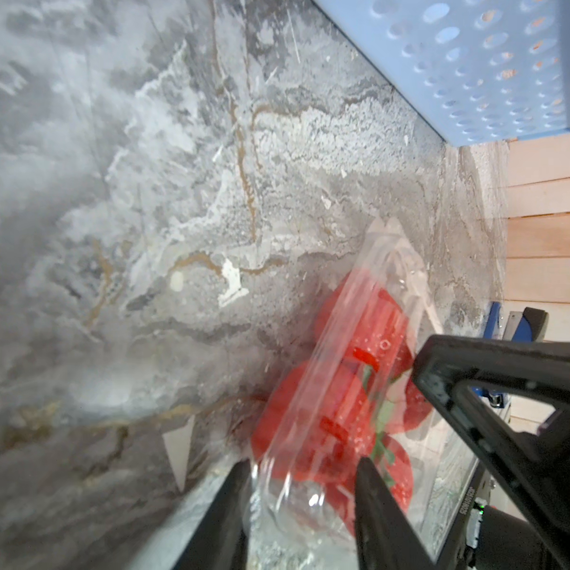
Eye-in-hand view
### Please report the distance between the fingertips and the light-blue basket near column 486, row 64. Round it. Reply in plain English.
About 18 cm.

